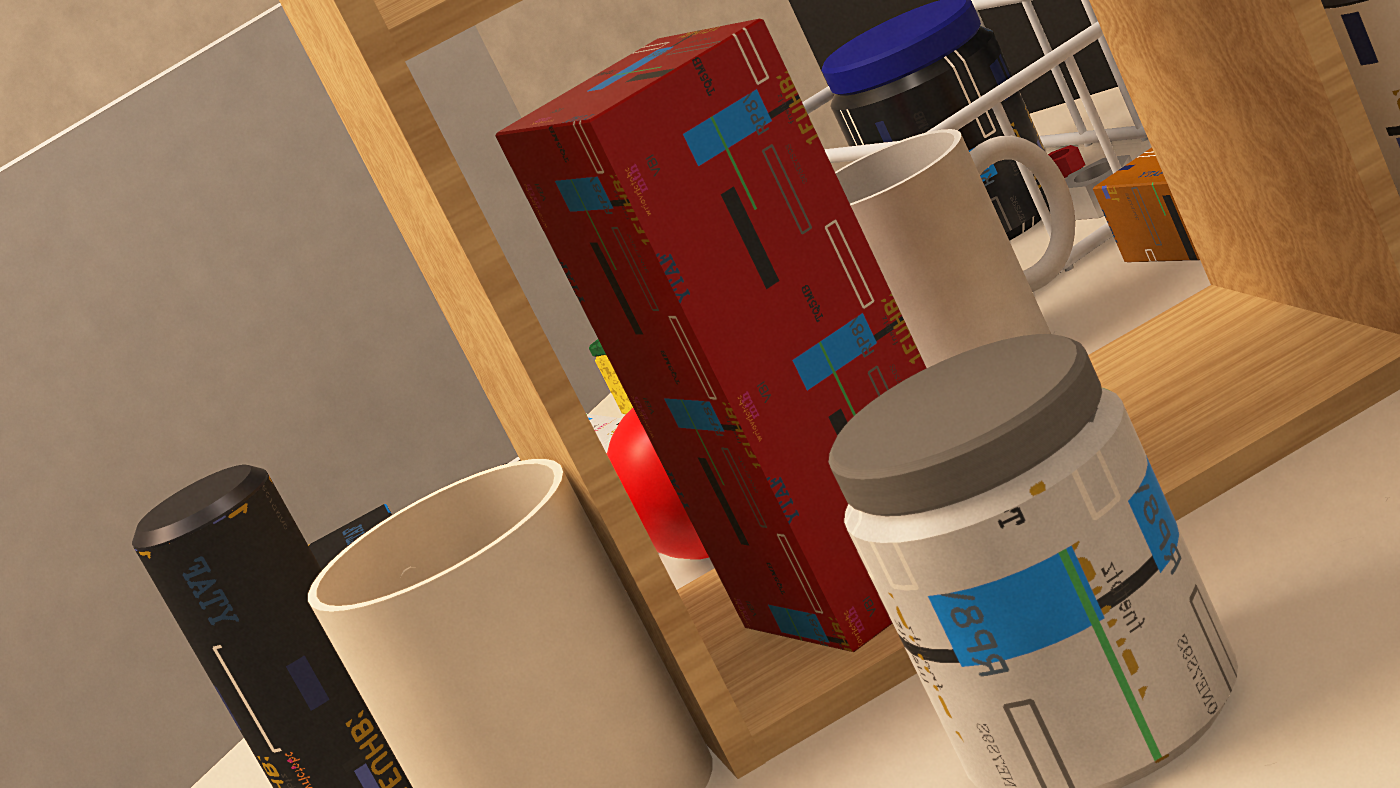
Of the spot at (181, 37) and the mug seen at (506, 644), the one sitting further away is the spot at (181, 37).
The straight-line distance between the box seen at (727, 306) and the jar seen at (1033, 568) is 17.2cm.
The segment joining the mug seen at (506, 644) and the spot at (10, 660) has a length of 55.3cm.
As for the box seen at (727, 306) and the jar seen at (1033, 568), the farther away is the box.
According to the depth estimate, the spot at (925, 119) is 118.1cm from the camera.
